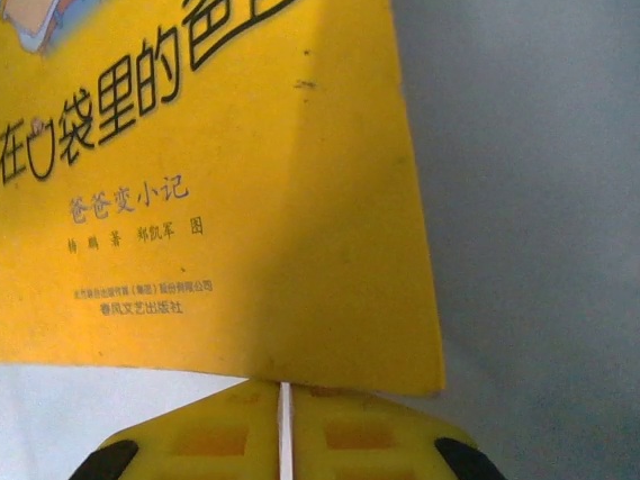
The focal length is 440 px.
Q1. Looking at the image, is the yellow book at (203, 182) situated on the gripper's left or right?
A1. left

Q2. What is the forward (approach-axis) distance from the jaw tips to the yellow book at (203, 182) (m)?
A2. 0.02

